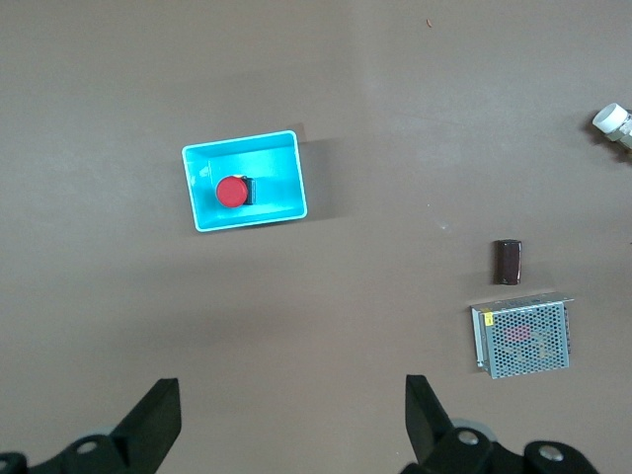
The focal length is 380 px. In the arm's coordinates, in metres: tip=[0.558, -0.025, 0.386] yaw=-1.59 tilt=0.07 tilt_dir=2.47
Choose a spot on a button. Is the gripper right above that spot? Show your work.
Button: pixel (232, 193)
Going straight down, the gripper lands at: (324, 244)
Error right in the picture ≈ -0.110 m
Error up in the picture ≈ 0.077 m
Picture right, in the arm's axes = (cos(yaw), sin(yaw)) = (cos(-1.59), sin(-1.59)) = (-0.019, -1.000)
Picture up, in the arm's axes = (-sin(yaw), cos(yaw)) = (1.000, -0.019)
Move = error right × picture right + error up × picture up = -0.110 × (-0.019, -1.000) + 0.077 × (1.000, -0.019) = (0.079, 0.109) m
New position = tip + move = (0.558, -0.025) + (0.079, 0.109) = (0.637, 0.084) m
Distance to move = √(0.079² + 0.109²) = 0.135 m
Lined up (within 0.02 m)? 0.135 ≥ 0.02, so no
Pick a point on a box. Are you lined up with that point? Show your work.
Box: pixel (287, 178)
Going straight down, the gripper lands at: (324, 244)
Error right in the picture ≈ -0.052 m
Error up in the picture ≈ 0.095 m
Picture right, in the arm's axes = (cos(yaw), sin(yaw)) = (cos(-1.59), sin(-1.59)) = (-0.019, -1.000)
Picture up, in the arm's axes = (-sin(yaw), cos(yaw)) = (1.000, -0.019)
Move = error right × picture right + error up × picture up = -0.052 × (-0.019, -1.000) + 0.095 × (1.000, -0.019) = (0.096, 0.050) m
New position = tip + move = (0.558, -0.025) + (0.096, 0.050) = (0.654, 0.025) m
Distance to move = √(0.096² + 0.050²) = 0.108 m
Lined up (within 0.02 m)? 0.108 ≥ 0.02, so no
